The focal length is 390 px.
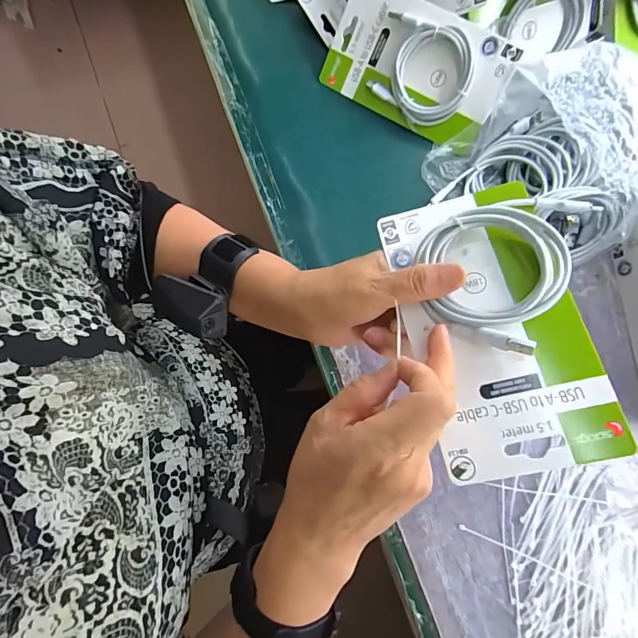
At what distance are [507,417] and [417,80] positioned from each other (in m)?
0.353

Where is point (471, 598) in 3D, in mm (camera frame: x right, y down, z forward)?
(130, 242, 331)

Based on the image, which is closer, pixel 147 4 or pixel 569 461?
pixel 569 461

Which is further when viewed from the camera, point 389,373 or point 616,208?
point 616,208

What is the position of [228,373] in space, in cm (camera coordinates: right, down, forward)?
(-10.4, 6.3, 43.7)

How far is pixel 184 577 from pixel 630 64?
54.1 centimetres

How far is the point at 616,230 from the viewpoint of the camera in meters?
0.375

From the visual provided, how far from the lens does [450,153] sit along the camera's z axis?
1.357 feet

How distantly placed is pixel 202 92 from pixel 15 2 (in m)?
0.641

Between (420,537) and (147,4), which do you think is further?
(147,4)

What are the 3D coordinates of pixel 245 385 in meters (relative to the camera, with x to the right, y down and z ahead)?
(-0.089, 0.080, 0.457)

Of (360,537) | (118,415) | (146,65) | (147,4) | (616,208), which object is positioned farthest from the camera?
(146,65)

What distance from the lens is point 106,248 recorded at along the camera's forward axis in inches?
11.92

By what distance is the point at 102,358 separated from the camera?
22.6cm

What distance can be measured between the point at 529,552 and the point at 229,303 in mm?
333

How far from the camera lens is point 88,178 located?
316mm

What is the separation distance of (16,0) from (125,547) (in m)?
1.870

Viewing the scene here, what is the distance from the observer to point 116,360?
0.232m

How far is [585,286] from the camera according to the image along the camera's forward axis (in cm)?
39.6

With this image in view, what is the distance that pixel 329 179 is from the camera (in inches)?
16.31

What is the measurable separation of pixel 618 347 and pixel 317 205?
0.328m

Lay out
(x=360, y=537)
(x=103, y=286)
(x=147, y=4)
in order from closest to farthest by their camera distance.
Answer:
(x=360, y=537), (x=103, y=286), (x=147, y=4)

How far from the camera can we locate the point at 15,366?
0.621 ft
